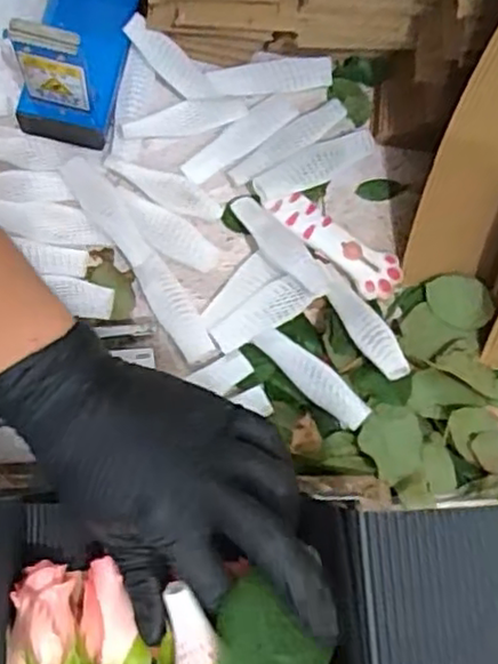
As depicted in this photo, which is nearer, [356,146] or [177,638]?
[177,638]

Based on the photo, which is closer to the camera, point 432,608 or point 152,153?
point 432,608

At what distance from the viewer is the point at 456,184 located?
478mm

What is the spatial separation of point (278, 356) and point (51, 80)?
0.752 ft

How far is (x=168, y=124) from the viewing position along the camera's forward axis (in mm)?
509

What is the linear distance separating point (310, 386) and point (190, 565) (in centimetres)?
20.7

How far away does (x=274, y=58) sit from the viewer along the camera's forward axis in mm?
542

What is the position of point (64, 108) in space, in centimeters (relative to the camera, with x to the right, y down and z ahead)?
(-12.5, -15.2, 47.7)

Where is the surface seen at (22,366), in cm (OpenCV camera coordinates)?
(-9.6, 1.4, 30.2)

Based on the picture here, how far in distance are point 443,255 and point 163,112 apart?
0.22 m

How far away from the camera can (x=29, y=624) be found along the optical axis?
0.31 m

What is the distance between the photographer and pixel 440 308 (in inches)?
20.57

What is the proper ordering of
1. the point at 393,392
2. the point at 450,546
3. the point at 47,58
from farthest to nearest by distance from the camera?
the point at 393,392, the point at 47,58, the point at 450,546

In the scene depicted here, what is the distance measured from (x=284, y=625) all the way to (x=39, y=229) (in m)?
0.30

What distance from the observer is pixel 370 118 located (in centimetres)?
54.7

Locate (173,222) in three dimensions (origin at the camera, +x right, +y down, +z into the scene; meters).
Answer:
(-0.053, -0.076, 0.498)

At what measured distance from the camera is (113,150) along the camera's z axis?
0.51 metres

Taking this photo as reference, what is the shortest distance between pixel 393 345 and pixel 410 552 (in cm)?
20.7

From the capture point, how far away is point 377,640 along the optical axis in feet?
0.96

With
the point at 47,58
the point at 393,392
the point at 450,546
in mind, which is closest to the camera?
the point at 450,546

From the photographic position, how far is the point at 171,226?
498mm

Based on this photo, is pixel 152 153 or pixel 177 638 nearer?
pixel 177 638

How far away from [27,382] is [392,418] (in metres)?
0.26
